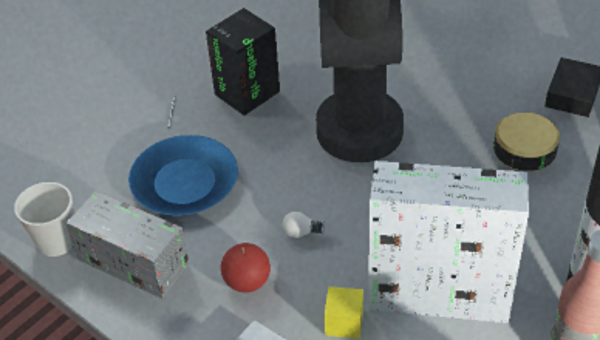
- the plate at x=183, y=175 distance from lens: 1.39 m
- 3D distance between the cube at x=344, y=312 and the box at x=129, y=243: 0.27 m
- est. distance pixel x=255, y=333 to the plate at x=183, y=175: 0.30 m
